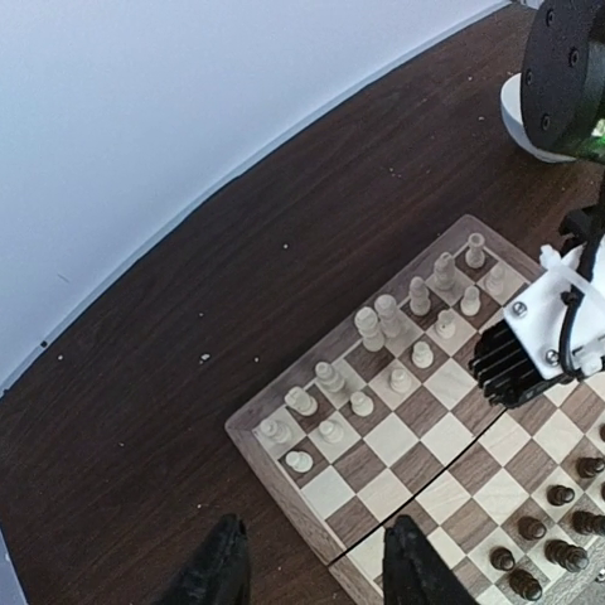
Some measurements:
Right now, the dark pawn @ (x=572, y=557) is 20.3cm from the gripper tips.
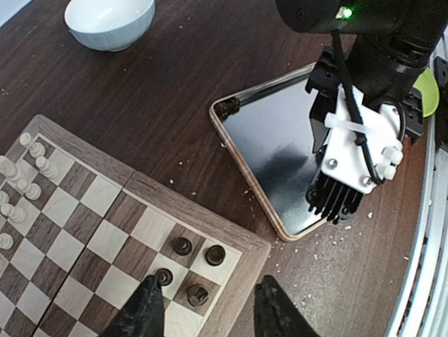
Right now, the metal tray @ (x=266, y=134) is 23.8cm from the gripper tips.
